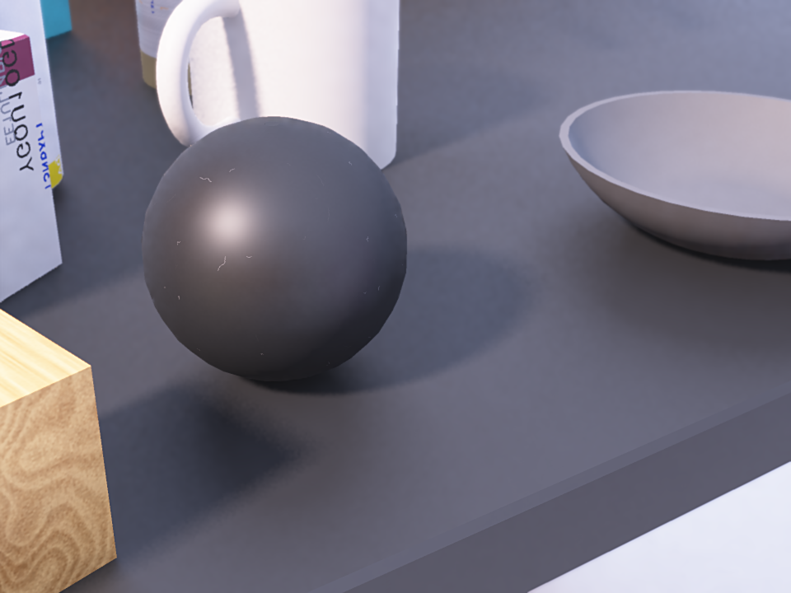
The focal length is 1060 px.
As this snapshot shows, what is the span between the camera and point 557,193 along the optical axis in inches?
15.48

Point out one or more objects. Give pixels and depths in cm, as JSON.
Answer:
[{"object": "mug", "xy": [283, 67], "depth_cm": 37.2}]

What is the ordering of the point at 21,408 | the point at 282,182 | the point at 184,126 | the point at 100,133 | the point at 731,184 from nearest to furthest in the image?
the point at 21,408, the point at 282,182, the point at 184,126, the point at 731,184, the point at 100,133

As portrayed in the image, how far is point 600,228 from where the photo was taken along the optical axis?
0.367 m

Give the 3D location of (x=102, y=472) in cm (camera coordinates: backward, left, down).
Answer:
(-20.7, 5.7, 3.4)

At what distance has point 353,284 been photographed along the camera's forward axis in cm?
24.6

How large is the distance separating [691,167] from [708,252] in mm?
74

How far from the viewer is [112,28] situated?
58.9 centimetres

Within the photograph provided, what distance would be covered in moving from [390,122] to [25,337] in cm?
22.8

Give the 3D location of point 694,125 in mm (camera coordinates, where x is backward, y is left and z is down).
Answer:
(-410, -115, -66)

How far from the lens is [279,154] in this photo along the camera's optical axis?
0.244 m

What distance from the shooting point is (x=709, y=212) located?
1.019 feet

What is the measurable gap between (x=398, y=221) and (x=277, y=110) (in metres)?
0.136

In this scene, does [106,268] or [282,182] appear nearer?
[282,182]

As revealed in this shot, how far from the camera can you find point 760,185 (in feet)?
1.291

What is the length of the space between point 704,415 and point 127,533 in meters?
0.142

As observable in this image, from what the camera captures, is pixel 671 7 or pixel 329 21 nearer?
pixel 329 21

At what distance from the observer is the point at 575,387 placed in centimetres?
27.8
